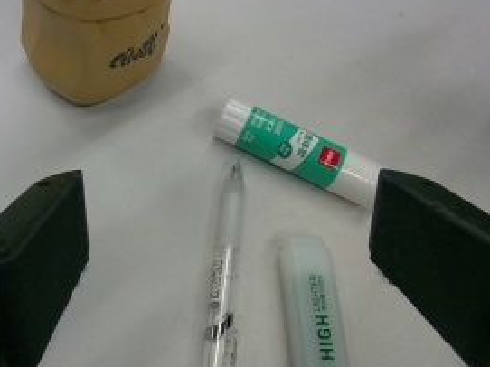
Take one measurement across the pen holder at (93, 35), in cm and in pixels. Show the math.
Real size ≈ 7.9 cm
Opposite edges: (22, 26), (169, 26)
Size in pixels = 169 - 22 = 147 px
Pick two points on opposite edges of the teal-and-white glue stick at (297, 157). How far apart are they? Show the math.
Real size ≈ 2.5 cm
Opposite edges: (291, 172), (310, 132)
Size in pixels = √((310 - 291)² + (172 - 132)²) = 44 px
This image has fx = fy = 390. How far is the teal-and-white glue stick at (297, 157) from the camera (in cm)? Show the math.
Depth = focal length × real size / size in pixels = 390 × 2.5 / 44 = 22.2 cm
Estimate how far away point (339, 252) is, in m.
0.21
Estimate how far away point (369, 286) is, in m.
0.20
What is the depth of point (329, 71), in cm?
28.6
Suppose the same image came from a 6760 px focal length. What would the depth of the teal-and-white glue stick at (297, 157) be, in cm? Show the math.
Depth = focal length × real size / size in pixels = 6760 × 2.5 / 44 = 384.1 cm
